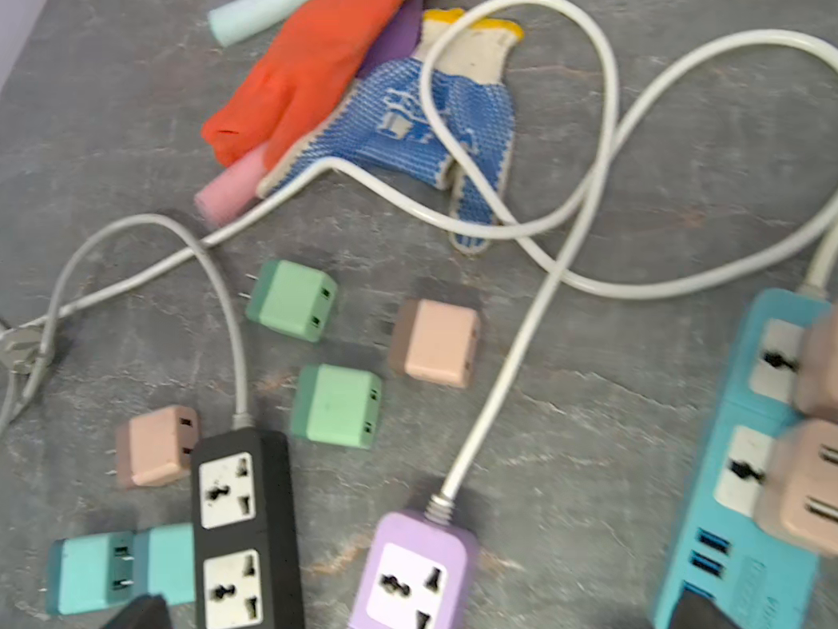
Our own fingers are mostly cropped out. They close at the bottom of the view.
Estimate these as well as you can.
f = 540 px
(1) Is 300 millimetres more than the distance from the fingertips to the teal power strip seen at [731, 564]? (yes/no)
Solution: yes
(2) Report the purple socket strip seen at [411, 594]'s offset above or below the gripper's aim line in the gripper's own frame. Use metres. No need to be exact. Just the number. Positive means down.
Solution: 0.14
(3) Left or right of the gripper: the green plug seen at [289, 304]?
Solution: left
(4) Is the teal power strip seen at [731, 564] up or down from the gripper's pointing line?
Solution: down
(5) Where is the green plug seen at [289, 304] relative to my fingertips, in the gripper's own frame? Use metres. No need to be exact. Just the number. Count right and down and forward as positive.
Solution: -0.08, 0.06, 0.24
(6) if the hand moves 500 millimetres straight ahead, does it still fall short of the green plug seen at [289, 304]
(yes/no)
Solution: no
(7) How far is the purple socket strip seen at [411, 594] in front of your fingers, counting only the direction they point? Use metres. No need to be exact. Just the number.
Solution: 0.12
